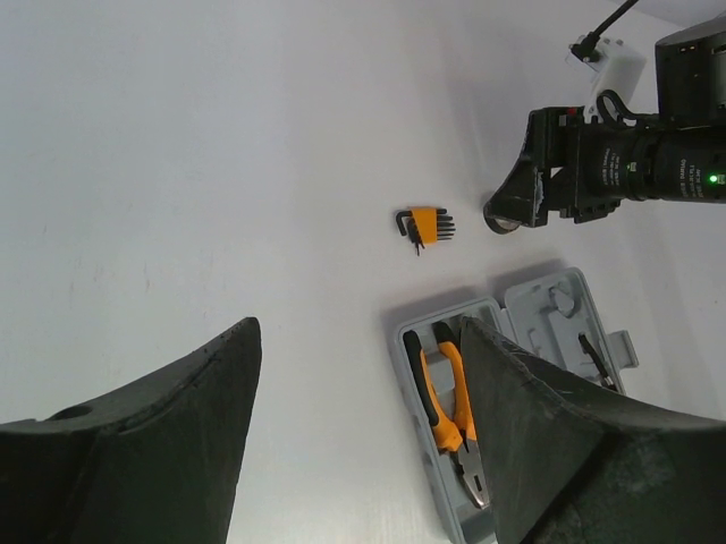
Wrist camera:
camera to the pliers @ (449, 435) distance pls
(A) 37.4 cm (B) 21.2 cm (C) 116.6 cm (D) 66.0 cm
A
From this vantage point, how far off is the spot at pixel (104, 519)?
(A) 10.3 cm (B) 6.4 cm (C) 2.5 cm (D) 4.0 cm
B
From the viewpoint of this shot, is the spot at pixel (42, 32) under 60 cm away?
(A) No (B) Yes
B
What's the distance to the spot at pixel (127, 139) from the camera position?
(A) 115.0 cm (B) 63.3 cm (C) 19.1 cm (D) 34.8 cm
D
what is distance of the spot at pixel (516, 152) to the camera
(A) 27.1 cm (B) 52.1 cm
B
